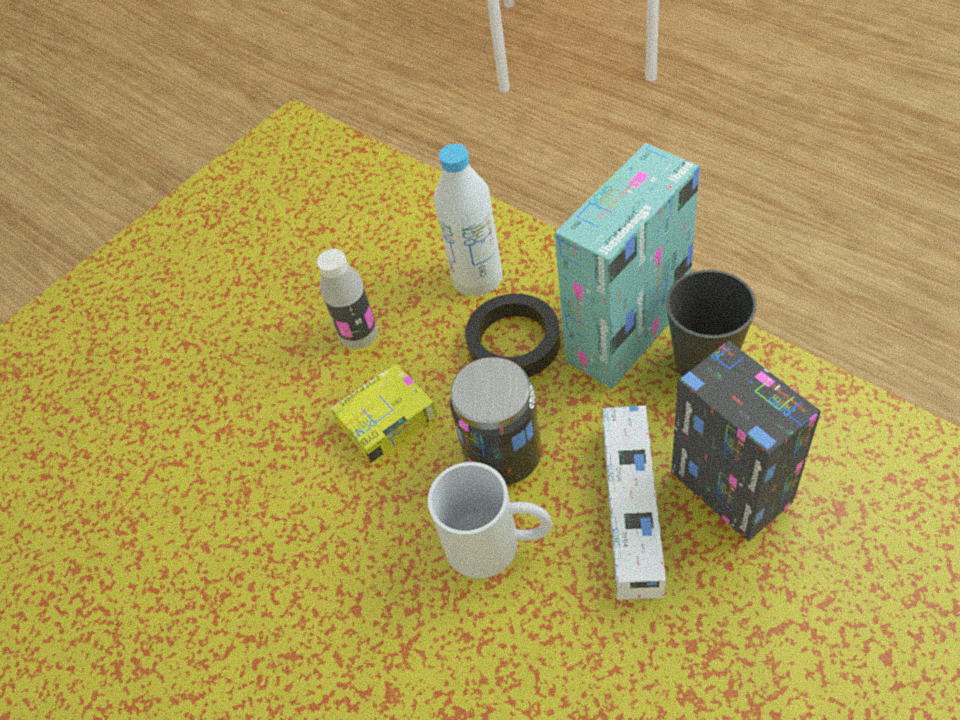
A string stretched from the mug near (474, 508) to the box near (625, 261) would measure 11 inches.
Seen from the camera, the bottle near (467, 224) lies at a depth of 40 inches.
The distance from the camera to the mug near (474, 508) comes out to 36 inches.
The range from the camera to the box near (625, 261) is 34 inches.
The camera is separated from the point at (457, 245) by 41 inches.
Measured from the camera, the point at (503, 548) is 34 inches away.
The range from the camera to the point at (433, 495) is 34 inches.
